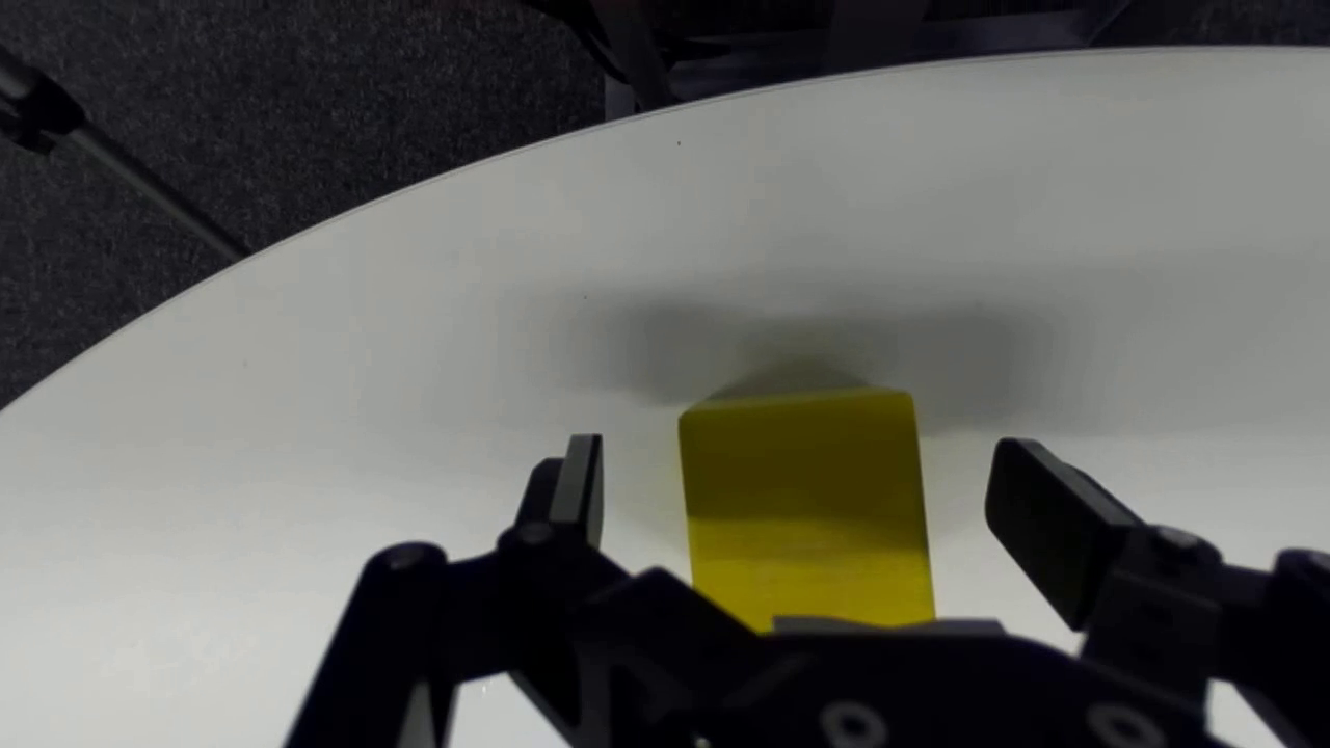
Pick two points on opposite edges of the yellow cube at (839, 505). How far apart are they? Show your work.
Actual size ≈ 5.0 cm
Edges: (687, 520), (923, 498)
Size in pixels = sqrt((923 - 687)^2 + (520 - 498)^2) = 237 px
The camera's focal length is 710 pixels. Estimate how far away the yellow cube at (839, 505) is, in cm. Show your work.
Distance = focal length * actual size / size in pixels = 710 * 5.0 / 237 = 15.0 cm
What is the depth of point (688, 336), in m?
0.20
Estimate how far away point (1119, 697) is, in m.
0.07
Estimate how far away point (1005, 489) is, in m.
0.16
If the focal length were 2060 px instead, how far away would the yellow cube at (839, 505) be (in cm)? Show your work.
Distance = focal length * actual size / size in pixels = 2060 * 5.0 / 237 = 43.5 cm
